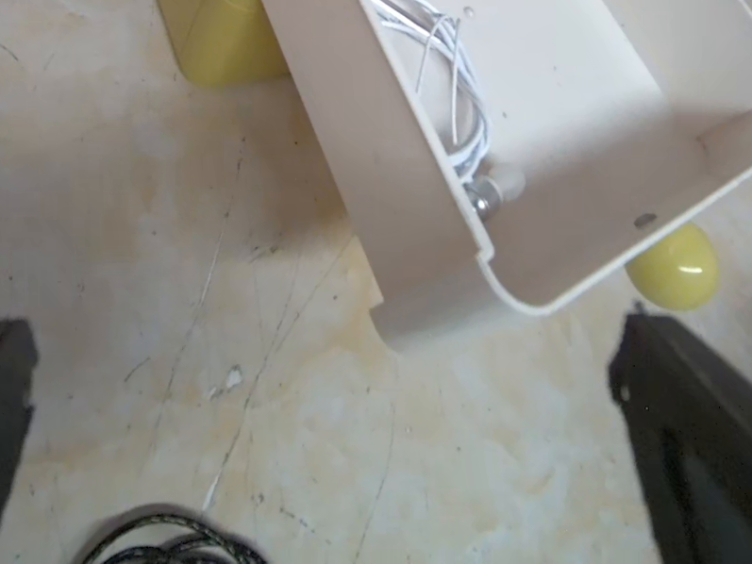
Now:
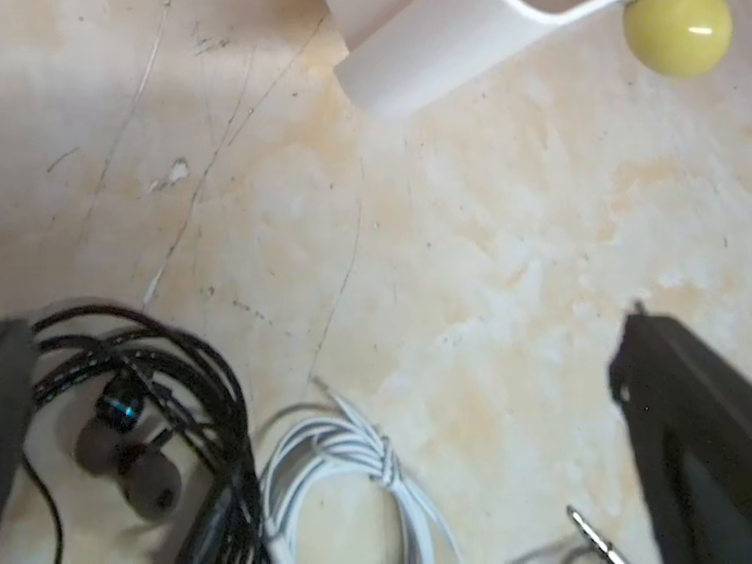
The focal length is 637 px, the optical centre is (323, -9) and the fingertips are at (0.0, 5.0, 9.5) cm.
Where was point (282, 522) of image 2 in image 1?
out of view
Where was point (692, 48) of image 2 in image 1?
[684, 286]
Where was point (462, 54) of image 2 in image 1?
[473, 326]
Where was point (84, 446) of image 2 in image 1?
out of view
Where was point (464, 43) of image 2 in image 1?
[474, 321]
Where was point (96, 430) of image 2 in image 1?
out of view
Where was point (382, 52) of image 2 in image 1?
[409, 316]
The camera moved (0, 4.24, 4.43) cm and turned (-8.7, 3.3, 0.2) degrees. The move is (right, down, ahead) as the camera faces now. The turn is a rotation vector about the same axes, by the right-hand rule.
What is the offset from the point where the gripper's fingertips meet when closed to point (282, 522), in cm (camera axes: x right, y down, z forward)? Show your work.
Same point in image 1: out of view, so can't triangulate
Depth ≈ 17.0 cm
Right of the camera ≈ -1.1 cm
Down from the camera ≈ 13.3 cm
From the fingertips = (right, down, depth) - fingertips = (-1.1, 13.3, 17.0) - (0.0, 5.0, 9.5) = (-1.1, 8.3, 7.5) cm
Is that point where the fingertips would close? no
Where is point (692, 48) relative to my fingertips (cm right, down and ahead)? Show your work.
Same point in image 1: (684, 286)
Lens distortion: small, but non-square pixels can throw off triangulation
Depth ≈ 18.2 cm
Right of the camera = (x - centre x) * depth / focal length = (692 - 323) * 18.2 / 637 = 10.5 cm
Down from the camera = (y - centre y) * depth / focal length = (48 - (-9)) * 18.2 / 637 = 1.6 cm
From the fingertips = (right, down, depth) - fingertips = (10.5, 1.6, 18.2) - (0.0, 5.0, 9.5) = (10.5, -3.4, 8.7) cm
Is that point where the fingertips would close? no
